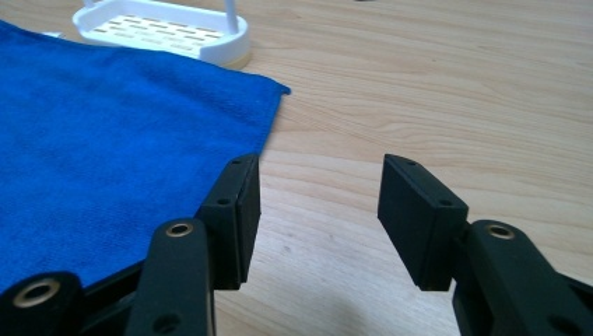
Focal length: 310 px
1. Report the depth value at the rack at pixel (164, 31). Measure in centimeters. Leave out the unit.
27.1
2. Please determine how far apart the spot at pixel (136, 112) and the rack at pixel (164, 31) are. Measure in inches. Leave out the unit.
4.1
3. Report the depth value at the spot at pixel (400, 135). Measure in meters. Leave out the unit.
0.196
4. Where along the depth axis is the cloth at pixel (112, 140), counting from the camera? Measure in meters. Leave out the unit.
0.193
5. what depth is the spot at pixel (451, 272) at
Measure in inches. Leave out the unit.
3.0
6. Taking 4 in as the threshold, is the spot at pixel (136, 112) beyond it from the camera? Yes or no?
yes
